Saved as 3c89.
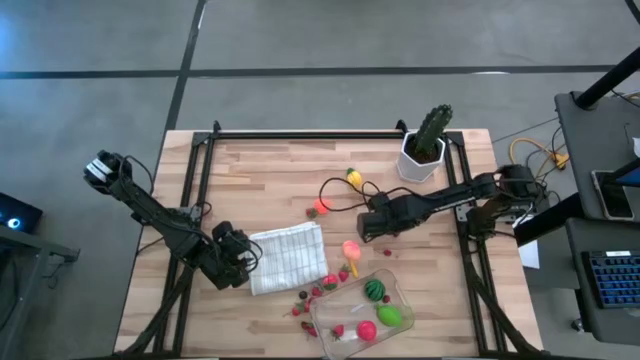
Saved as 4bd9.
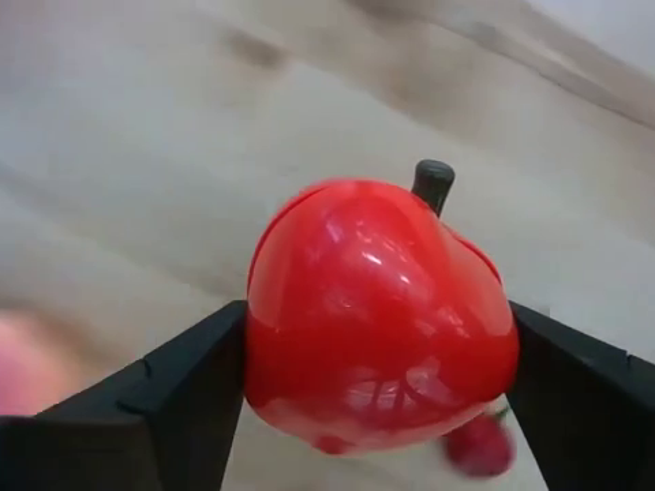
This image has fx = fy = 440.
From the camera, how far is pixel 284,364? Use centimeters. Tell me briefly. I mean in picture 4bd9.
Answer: The depth is 8.4 centimetres.
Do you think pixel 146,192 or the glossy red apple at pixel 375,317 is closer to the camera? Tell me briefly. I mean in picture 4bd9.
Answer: It looks like the glossy red apple at pixel 375,317 is nearer.
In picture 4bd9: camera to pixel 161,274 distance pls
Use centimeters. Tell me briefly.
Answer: Approximately 16.0 centimetres.
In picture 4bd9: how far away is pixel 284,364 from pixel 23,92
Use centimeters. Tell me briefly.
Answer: Estimated: 14.5 centimetres.
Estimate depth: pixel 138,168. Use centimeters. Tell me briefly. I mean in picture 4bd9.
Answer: 15.9 centimetres, roughly.
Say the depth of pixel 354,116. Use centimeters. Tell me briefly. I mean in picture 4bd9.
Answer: Roughly 16.0 centimetres from the viewpoint.
